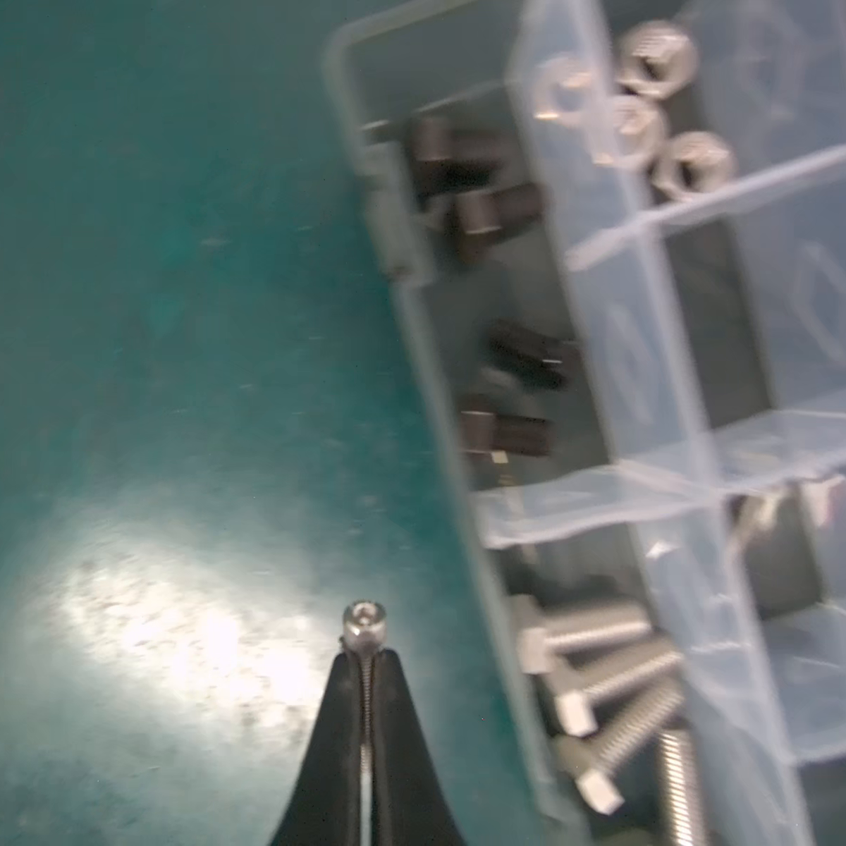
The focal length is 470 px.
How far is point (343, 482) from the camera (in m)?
0.190
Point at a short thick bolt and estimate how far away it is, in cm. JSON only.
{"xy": [593, 759], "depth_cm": 17.4}
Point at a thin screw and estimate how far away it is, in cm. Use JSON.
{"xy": [678, 768], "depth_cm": 17.4}
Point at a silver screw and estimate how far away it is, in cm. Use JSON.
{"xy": [584, 685], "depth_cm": 17.2}
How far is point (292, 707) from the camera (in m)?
0.193
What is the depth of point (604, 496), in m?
0.153
